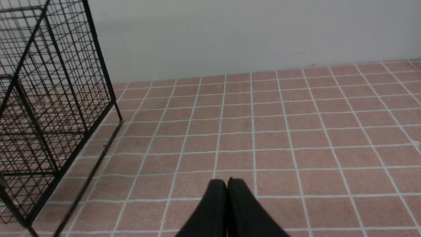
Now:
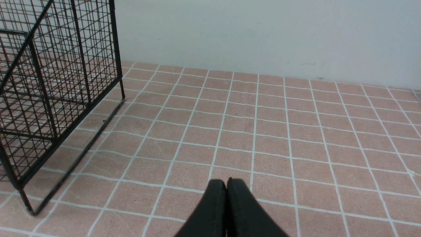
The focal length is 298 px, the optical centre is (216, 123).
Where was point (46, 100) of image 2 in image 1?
[41, 136]
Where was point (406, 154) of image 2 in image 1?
[408, 125]
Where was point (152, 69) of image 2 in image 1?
[145, 87]
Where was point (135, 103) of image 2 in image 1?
[132, 123]
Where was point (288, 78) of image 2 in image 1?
[280, 71]
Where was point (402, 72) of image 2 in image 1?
[393, 43]
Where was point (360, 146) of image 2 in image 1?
[360, 125]
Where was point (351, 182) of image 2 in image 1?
[355, 163]
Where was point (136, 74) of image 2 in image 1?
[131, 94]
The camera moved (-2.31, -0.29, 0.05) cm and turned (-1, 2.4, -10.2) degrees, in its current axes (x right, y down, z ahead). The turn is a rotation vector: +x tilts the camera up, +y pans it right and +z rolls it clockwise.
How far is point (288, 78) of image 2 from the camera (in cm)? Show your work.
In image 1: (280, 71)
Lens distortion: small
Without the rotation = (280, 71) rotated by (1, -2.4, 10.2) degrees = (276, 77)
Parallax in x = 276 − 288 = -12 px
Pixels from centre = 276 − 216 = 60 px
Depth = (focal length × move right − pixels from centre × move ahead) / parallax = (298 × (-2.31) − 60 × 0.05) / (-12) = (-688.38 − 3) / (-12) = -691.38 / (-12) = 57.6 cm
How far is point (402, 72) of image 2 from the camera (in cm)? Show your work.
In image 1: (393, 43)
Lens distortion: small
Without the rotation = (393, 43) rotated by (1, -2.4, 10.2) degrees = (389, 70)
Parallax in x = 389 − 402 = -13 px
Pixels from centre = 389 − 216 = 173 px
Depth = (focal length × move right − pixels from centre × move ahead) / parallax = (298 × (-2.31) − 173 × 0.05) / (-13) = (-688.38 − 8.65) / (-13) = -697.03 / (-13) = 53.6 cm
